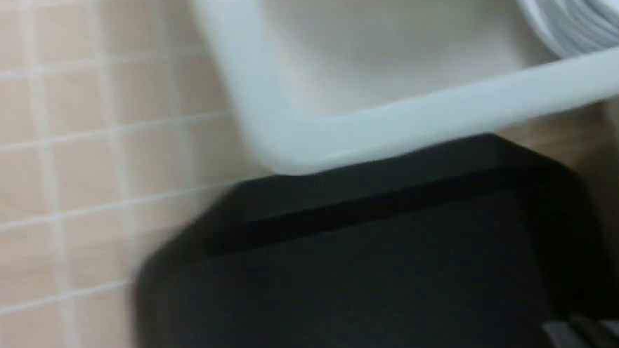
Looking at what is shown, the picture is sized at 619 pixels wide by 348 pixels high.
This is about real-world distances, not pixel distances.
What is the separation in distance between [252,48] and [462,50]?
0.25m

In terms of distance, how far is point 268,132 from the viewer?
0.26 m

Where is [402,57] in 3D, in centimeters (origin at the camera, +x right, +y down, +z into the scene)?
(6.8, -8.5, 46.2)

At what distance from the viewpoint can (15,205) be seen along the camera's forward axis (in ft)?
1.25

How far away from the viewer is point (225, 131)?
41.6cm

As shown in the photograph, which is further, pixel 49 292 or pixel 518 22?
pixel 518 22

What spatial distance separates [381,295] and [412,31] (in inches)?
7.76

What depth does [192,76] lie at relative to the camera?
424 mm

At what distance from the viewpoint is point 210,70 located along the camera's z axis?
0.43 m

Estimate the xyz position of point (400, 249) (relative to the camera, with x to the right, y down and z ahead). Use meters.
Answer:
(0.060, 0.050, 0.413)

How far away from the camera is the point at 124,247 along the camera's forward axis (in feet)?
1.26

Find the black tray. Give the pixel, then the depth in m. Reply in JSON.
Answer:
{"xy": [343, 304], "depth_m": 0.396}

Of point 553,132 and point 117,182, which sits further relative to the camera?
point 553,132

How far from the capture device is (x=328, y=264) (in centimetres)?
40.2

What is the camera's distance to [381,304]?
0.40 meters

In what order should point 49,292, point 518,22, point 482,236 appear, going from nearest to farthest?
point 49,292 < point 482,236 < point 518,22

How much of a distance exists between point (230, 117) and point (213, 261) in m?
0.10

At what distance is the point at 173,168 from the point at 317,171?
6.16 inches
